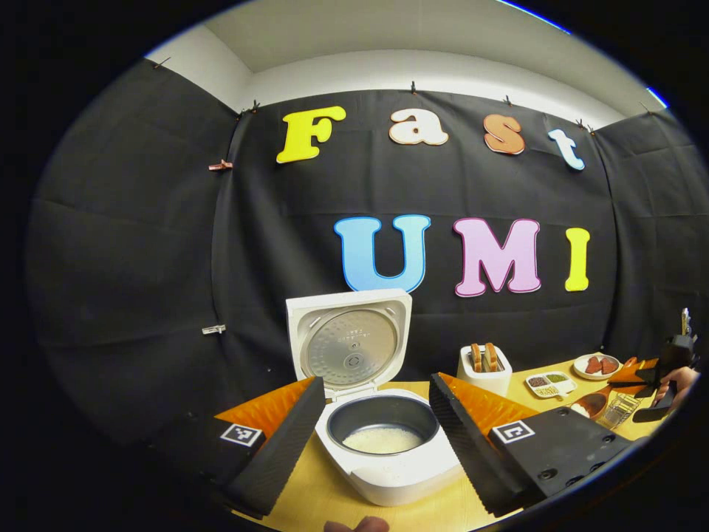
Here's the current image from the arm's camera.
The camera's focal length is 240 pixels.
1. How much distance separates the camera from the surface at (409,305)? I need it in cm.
That's 44.2cm.
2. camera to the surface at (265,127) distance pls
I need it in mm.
About 858mm from the camera.
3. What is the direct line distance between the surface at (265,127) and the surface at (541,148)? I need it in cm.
Estimated: 124.5cm.
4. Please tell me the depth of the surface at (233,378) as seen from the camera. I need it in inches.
31.6in from the camera.
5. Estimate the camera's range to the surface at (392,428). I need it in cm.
39.6cm or so.
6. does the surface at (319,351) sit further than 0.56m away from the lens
nope
